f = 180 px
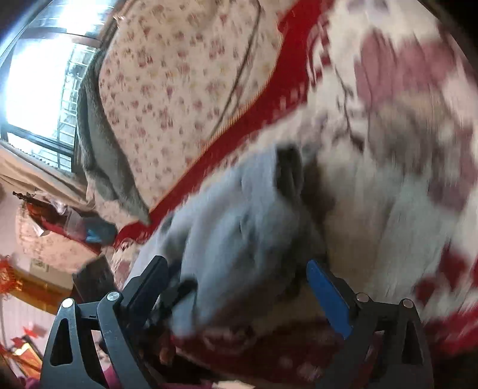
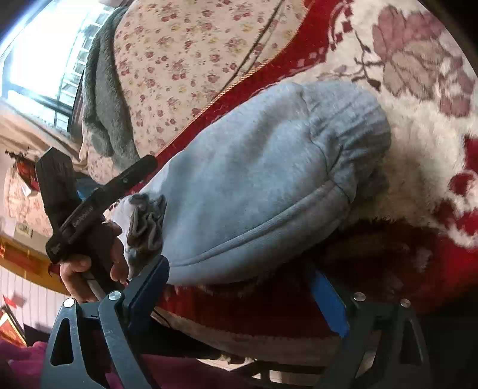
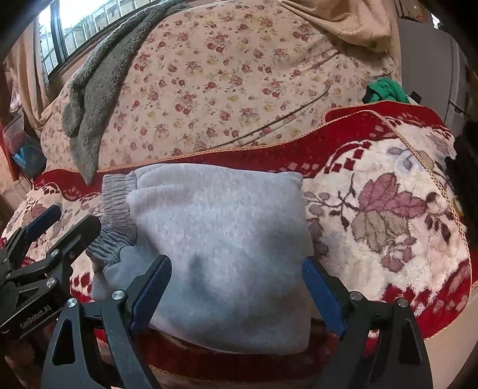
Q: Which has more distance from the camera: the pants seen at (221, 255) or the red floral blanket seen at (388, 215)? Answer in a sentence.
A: Of the pair the red floral blanket seen at (388, 215) and the pants seen at (221, 255), the one farther out is the red floral blanket.
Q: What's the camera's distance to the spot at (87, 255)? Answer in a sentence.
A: The spot at (87, 255) lies at roughly 149 mm from the camera.
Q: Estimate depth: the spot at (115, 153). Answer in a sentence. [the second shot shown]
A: From where the picture was taken, the spot at (115, 153) is about 670 mm away.
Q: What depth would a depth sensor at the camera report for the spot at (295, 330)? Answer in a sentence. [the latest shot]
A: The depth of the spot at (295, 330) is 127 mm.
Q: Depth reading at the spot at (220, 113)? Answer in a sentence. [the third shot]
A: Along the camera's viewing axis, the spot at (220, 113) is 459 mm out.
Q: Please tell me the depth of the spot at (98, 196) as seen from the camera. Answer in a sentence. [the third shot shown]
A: The camera sees the spot at (98, 196) at a depth of 477 mm.
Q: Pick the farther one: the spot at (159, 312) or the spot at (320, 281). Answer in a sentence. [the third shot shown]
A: In terms of distance to the camera, between the spot at (159, 312) and the spot at (320, 281) the larger belongs to the spot at (159, 312).
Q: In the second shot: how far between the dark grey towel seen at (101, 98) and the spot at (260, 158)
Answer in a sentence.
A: The distance of the dark grey towel seen at (101, 98) from the spot at (260, 158) is about 766 mm.
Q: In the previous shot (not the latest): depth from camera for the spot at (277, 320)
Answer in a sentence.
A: The estimated depth of the spot at (277, 320) from the camera is 136 mm.
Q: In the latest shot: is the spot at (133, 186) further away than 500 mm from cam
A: No
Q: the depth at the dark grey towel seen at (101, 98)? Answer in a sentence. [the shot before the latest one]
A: The dark grey towel seen at (101, 98) has a depth from the camera of 485 mm.
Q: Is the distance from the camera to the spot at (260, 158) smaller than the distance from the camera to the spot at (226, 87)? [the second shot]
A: Yes
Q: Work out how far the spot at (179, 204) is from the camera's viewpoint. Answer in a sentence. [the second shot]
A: The depth of the spot at (179, 204) is 225 mm.
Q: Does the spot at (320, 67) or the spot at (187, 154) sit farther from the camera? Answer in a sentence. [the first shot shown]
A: Checking the spot at (320, 67) against the spot at (187, 154), the farther from the camera turns out to be the spot at (187, 154).
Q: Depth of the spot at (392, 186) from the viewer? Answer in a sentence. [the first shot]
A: The distance between the lens and the spot at (392, 186) is 117 mm.
